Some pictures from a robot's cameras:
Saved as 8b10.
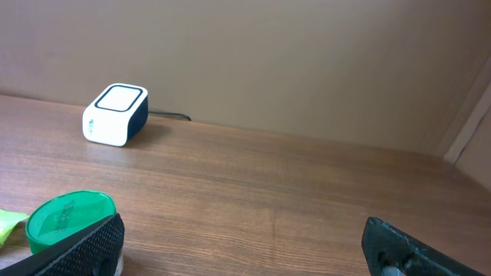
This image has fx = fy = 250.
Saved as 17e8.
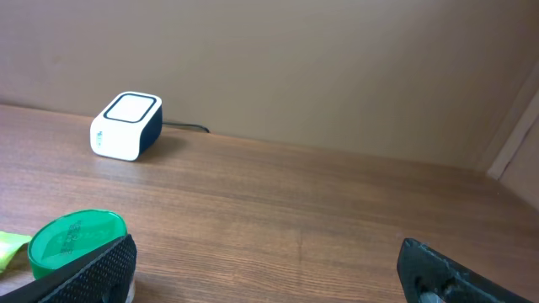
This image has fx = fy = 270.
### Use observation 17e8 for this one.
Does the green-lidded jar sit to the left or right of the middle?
Left.

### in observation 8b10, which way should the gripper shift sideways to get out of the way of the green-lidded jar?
Right.

